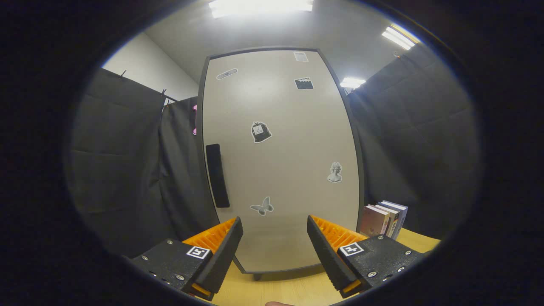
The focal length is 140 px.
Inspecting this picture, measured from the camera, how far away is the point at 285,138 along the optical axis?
0.297 metres

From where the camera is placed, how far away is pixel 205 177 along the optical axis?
0.921ft

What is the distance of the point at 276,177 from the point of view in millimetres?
292

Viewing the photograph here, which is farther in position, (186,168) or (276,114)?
(186,168)

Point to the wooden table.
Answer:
(276, 289)

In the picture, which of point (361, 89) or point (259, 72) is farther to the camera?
point (361, 89)

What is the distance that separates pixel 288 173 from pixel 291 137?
90mm

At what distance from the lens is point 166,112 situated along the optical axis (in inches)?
35.31

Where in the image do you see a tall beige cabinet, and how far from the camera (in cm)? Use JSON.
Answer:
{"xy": [280, 161], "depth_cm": 29.4}

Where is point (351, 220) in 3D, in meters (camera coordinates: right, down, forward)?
(0.200, 0.187, 0.295)

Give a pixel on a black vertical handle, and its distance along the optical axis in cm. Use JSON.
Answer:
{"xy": [217, 175], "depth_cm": 27.4}

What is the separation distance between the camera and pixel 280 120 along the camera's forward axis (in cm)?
30.0

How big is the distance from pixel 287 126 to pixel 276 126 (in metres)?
0.026

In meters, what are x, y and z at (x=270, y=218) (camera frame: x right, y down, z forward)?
(-0.011, 0.154, 0.287)

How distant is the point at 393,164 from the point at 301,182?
2.621 ft

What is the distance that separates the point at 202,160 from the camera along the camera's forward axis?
284mm

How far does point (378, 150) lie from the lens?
786 millimetres

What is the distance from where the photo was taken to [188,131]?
37.16 inches

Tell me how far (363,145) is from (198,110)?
42.17 inches
